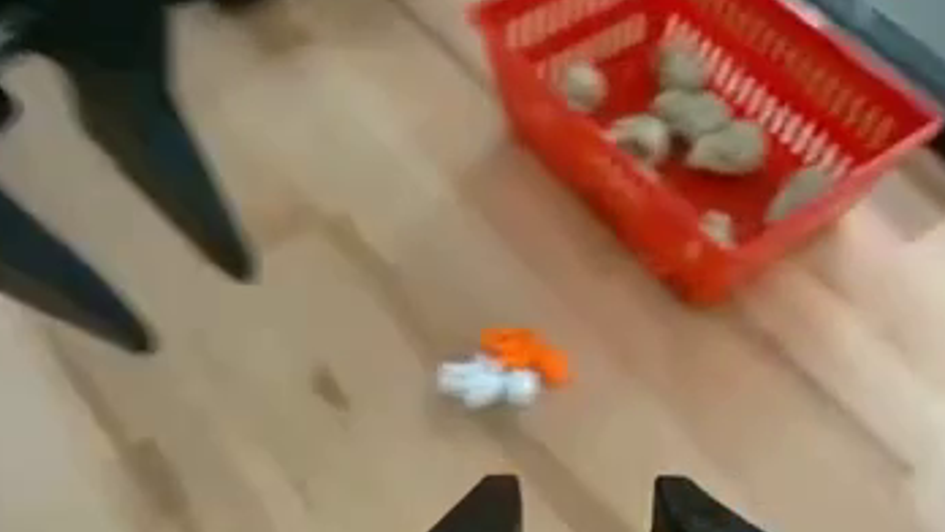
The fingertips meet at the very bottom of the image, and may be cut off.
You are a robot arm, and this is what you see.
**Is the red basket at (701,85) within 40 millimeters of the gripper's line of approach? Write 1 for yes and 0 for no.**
0

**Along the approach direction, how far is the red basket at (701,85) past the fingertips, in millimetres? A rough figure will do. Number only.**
311

